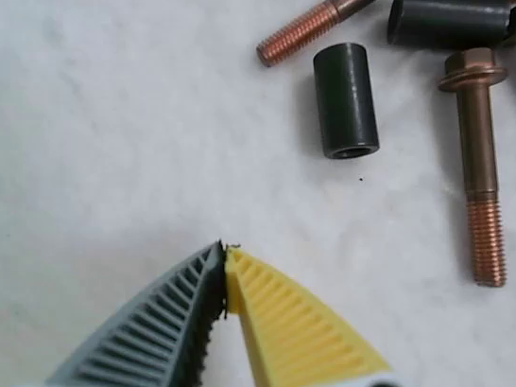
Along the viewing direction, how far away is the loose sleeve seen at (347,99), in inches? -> 5.4 inches
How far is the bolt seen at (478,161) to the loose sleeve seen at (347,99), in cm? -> 4.6 centimetres
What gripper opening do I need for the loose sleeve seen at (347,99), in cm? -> 1.8 centimetres
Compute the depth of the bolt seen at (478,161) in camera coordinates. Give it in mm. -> 137 millimetres
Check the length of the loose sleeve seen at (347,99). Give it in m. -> 0.037 metres
